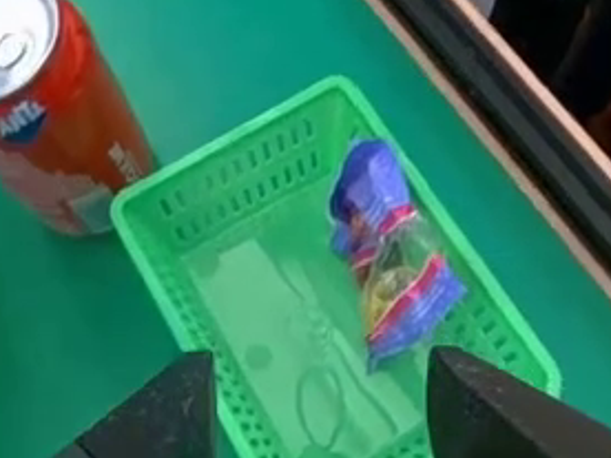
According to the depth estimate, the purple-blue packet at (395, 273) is 286 mm from the camera.
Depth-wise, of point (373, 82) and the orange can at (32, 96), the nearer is the orange can at (32, 96).
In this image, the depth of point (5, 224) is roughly 345 mm.
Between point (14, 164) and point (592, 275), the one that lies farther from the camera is point (592, 275).
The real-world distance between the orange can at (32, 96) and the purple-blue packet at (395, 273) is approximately 148 mm.
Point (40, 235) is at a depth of 343 mm.
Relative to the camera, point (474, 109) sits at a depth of 361 mm.
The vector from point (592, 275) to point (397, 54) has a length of 143 mm.
